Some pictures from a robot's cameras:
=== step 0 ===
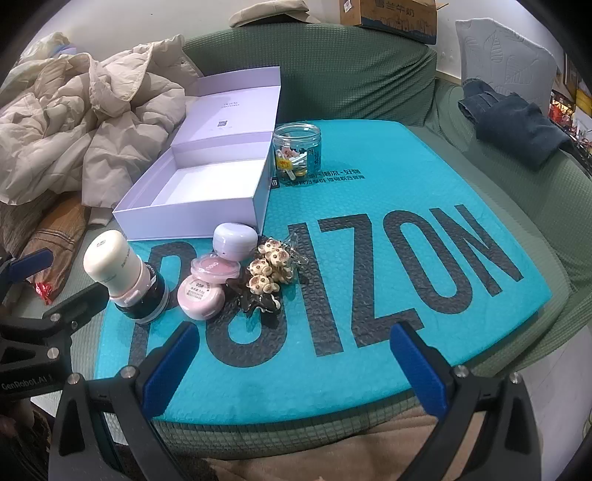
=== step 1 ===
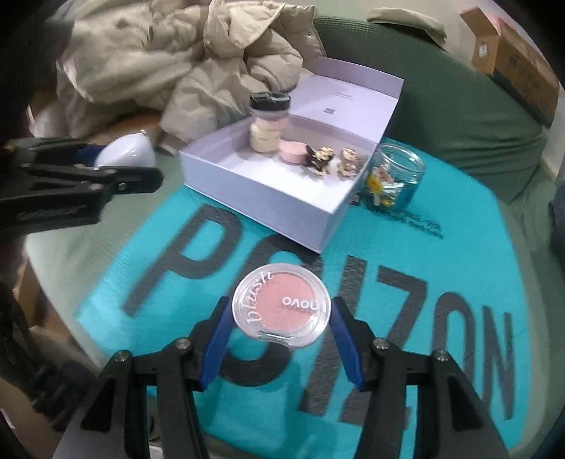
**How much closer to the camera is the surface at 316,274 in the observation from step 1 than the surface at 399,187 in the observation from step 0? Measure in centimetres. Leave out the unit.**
11.7

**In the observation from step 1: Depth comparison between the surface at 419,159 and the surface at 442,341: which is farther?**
surface at 419,159

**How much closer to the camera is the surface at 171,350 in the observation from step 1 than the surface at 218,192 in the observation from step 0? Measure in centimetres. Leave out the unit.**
27.9

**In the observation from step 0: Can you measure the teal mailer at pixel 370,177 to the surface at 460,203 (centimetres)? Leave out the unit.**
17.3

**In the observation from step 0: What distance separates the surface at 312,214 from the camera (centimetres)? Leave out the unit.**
30.7

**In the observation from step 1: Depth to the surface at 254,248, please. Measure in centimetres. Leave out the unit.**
24.1

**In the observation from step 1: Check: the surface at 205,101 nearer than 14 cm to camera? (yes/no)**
no

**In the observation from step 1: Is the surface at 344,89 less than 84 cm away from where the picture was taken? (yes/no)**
yes

